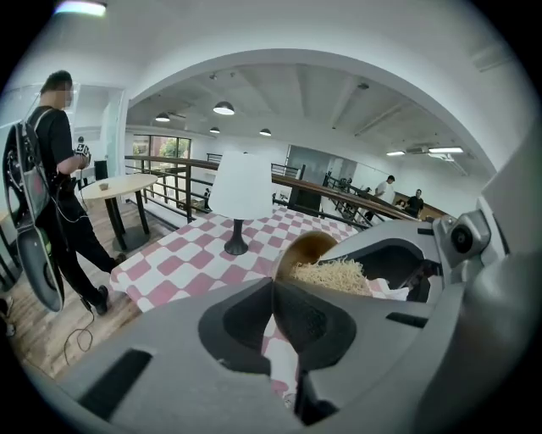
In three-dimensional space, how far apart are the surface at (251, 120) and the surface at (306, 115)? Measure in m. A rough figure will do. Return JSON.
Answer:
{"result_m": 2.5}
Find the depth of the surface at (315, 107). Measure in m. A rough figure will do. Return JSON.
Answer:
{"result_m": 3.7}
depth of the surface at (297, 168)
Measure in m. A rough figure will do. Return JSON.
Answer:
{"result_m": 6.1}
